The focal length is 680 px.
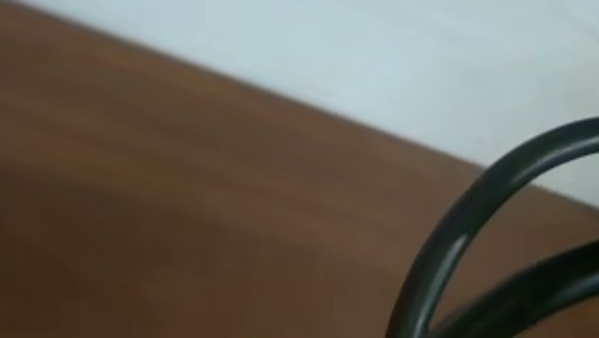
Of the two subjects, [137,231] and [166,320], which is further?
[137,231]

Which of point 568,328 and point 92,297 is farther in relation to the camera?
point 568,328

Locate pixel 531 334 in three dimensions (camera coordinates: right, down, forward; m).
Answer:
(0.198, 0.142, 0.552)

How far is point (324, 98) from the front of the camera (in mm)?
614

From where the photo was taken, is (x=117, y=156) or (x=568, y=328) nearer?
(x=117, y=156)

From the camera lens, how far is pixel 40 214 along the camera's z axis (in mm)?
476

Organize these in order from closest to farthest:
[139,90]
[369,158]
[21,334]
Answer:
[21,334]
[139,90]
[369,158]

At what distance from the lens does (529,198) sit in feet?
2.150

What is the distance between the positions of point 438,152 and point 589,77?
0.529 ft

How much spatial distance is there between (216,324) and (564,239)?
36.2 cm

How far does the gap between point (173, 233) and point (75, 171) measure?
0.080 meters

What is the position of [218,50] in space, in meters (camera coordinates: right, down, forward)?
(-0.066, -0.100, 0.589)

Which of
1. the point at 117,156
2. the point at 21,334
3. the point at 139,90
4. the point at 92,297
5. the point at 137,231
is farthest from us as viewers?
the point at 139,90

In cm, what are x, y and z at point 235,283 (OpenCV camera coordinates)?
(-4.4, 8.1, 49.2)

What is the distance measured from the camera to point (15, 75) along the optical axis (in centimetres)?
53.6

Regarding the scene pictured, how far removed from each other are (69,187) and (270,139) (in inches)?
6.47

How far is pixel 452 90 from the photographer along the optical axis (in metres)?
0.586

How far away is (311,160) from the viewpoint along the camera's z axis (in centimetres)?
58.6

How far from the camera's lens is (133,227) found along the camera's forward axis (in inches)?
19.40

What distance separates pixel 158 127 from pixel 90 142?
53mm

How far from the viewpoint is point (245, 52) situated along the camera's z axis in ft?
1.924

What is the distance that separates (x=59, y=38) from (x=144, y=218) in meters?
0.176

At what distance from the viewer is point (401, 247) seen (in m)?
0.562
